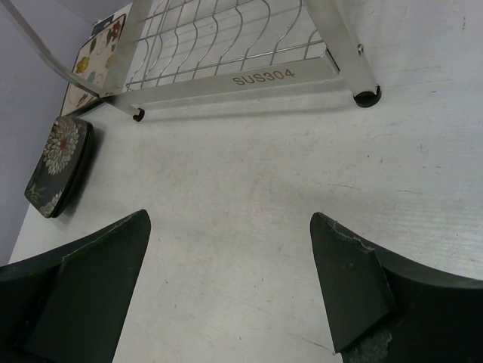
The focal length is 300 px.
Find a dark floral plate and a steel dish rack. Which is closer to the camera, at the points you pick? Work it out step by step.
Dark floral plate: pixel (54, 181), depth ≈ 60.6 cm
Steel dish rack: pixel (183, 48), depth ≈ 48.1 cm
Comparison: 48.1 < 60.6
Closer to the camera: steel dish rack
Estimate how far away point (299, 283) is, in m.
0.26
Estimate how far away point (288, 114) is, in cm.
31.9
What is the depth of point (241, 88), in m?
0.30
